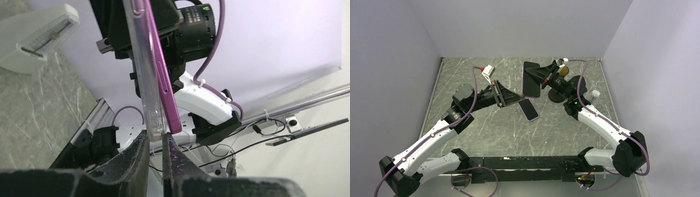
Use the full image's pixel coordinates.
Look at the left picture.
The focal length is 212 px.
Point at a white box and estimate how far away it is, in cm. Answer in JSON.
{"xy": [31, 37], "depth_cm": 45.6}
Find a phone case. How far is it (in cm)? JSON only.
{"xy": [142, 65], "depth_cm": 12.0}
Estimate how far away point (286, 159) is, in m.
1.114
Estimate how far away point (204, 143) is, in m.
0.528
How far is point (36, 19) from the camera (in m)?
0.450
